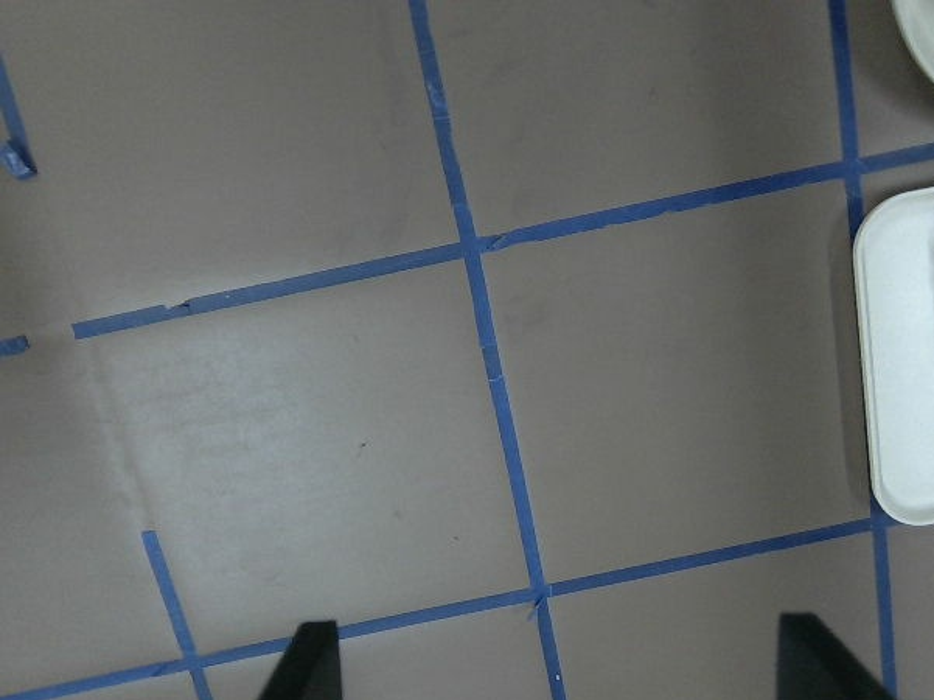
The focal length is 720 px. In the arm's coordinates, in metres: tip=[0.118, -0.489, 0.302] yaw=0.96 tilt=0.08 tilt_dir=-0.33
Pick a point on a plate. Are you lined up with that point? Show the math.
Plate: pixel (930, 428)
Where the gripper would land: (509, 381)
Offset right in the image ≈ 0.283 m
Offset up in the image ≈ -0.040 m
Image right, in the arm's axes = (cos(yaw), sin(yaw)) = (cos(0.96), sin(0.96)) = (0.574, 0.819)
Image up, in the arm's axes = (-sin(yaw), cos(yaw)) = (-0.819, 0.574)
Move = offset right × image right + offset up × image up = 0.283 × (0.574, 0.819) + (-0.040) × (-0.819, 0.574) = (0.195, 0.209) m
Goal = tip + move = (0.118, -0.489) + (0.195, 0.209) = (0.313, -0.280) m
Length of the move = √(0.195² + 0.209²) = 0.286 m
Lined up (within 0.02 m)? 0.286 ≥ 0.02, so no
